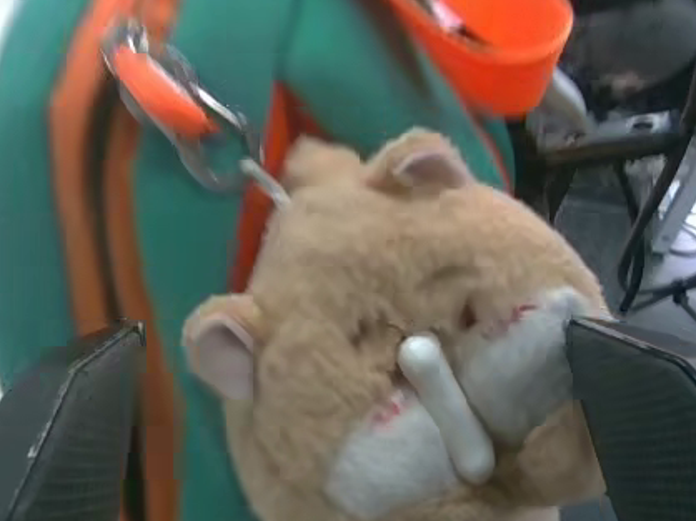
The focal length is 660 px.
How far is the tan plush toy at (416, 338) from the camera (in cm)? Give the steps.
Physical span ≈ 7.1 cm
Opposite edges: (234, 457), (565, 243)
Apparent span = √((565 − 234)² + (457 − 243)²) = 394 px
Depth = focal length × physical span ÷ apparent span = 660 × 7.1 ÷ 394 = 11.9 cm
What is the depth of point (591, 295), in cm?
11.1
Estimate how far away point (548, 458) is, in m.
0.106
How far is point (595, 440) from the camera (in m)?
0.095
